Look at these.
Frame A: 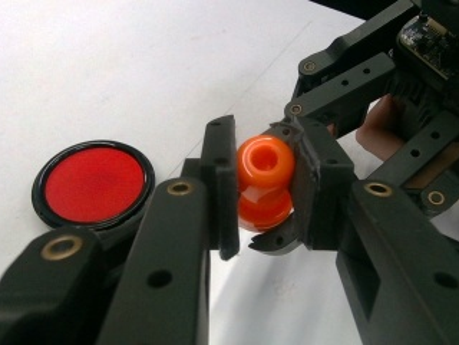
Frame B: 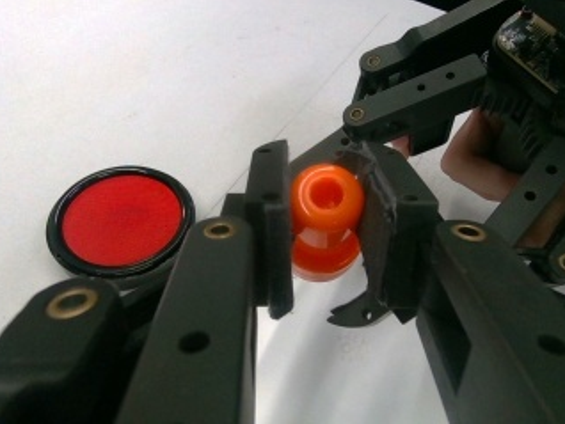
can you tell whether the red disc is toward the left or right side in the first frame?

left

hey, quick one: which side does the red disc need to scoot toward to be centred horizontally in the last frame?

right

